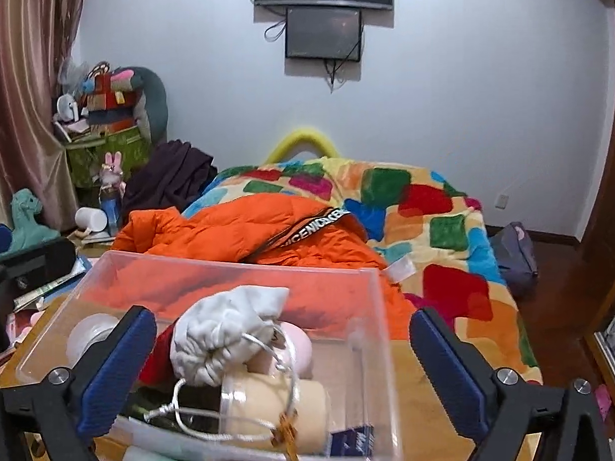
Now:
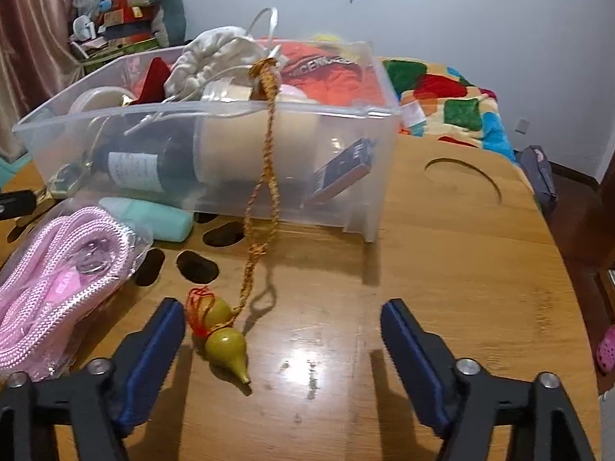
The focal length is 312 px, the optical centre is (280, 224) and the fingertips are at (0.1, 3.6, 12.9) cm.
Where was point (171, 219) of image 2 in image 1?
out of view
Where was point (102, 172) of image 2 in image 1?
[123, 426]
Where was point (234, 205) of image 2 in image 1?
out of view
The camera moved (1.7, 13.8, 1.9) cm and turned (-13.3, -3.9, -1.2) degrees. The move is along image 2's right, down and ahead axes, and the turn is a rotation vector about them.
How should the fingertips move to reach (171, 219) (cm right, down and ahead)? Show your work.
In image 1: out of view, so can't triangulate
Depth by eye ~ 16.9 cm
Right of the camera ~ -6.2 cm
Down from the camera ~ -0.3 cm
Offset = (right, down, depth) - fingertips = (-6.2, -0.3, 16.9) - (0.1, 3.6, 12.9) = (-6.3, -3.9, 4.0) cm
Between the fingers? no
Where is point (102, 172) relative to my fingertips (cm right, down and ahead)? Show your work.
In image 1: (123, 426)
Lens distortion: too large to triangulate
Depth by eye ~ 17.7 cm
Right of the camera ~ -11.5 cm
Down from the camera ~ -3.4 cm
Offset = (right, down, depth) - fingertips = (-11.5, -3.4, 17.7) - (0.1, 3.6, 12.9) = (-11.6, -7.0, 4.8) cm
Between the fingers? no
